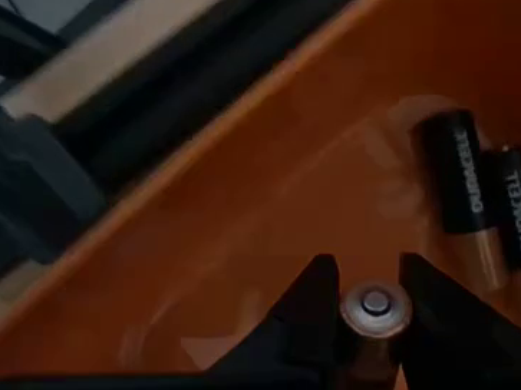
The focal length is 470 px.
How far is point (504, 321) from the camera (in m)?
0.072
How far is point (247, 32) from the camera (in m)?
0.118
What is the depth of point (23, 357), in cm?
9.4
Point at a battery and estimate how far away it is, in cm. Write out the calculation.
Pixel: (448, 134)
Edges: (443, 112), (492, 292)
Apparent span = sqrt((492 - 443)^2 + (292 - 112)^2) = 187 px
True span ≈ 5.1 cm
Distance = focal length * true span / apparent span = 470 * 5.1 / 187 = 12.8 cm
